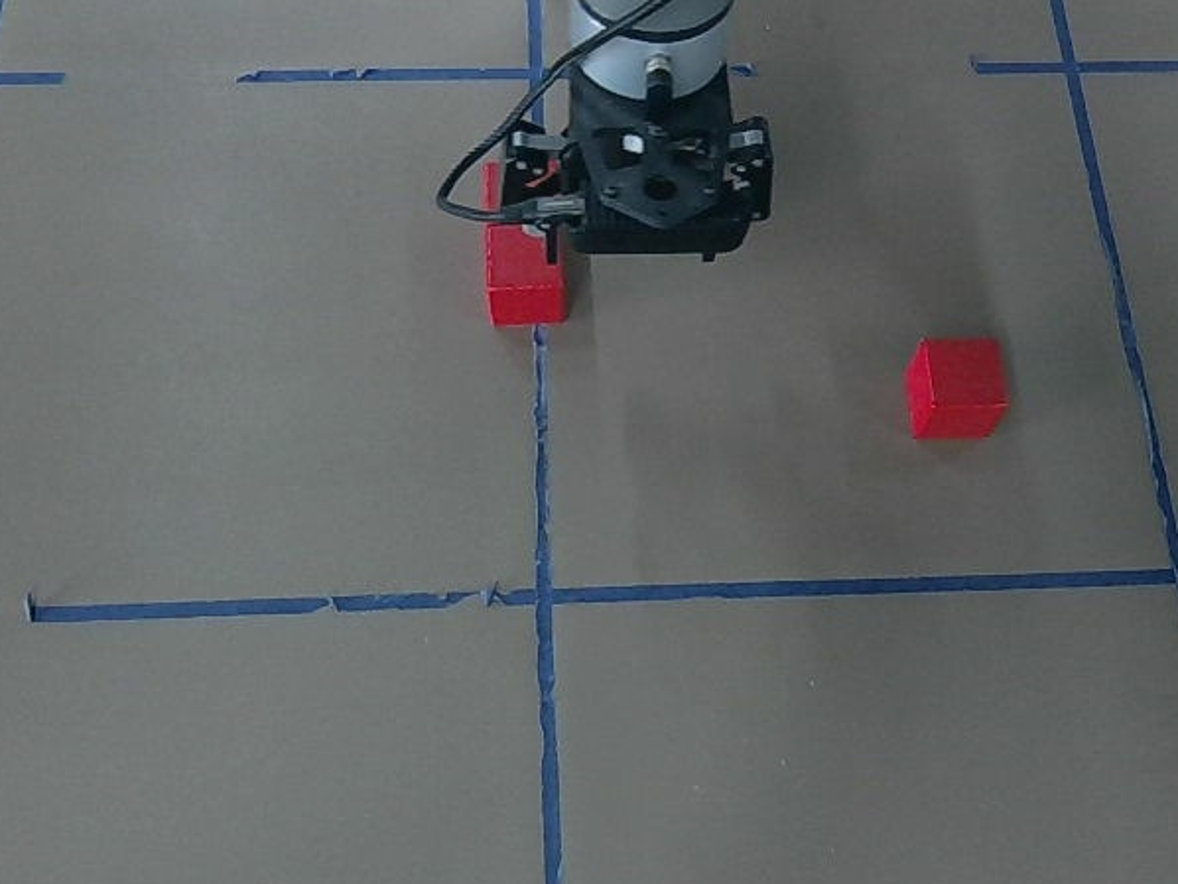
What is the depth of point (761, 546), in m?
0.853
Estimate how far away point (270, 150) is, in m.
0.959
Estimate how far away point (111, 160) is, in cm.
95.3
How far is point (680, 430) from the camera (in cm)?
88.5
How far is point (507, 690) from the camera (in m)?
0.812
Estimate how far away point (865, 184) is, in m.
0.970
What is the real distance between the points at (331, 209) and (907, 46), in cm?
44.1
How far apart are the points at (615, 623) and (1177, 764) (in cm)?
34.5
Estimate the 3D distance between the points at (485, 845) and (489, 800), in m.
0.025
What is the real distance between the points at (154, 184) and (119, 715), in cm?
36.9
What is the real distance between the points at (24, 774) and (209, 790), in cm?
10.6
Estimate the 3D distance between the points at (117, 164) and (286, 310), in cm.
17.3
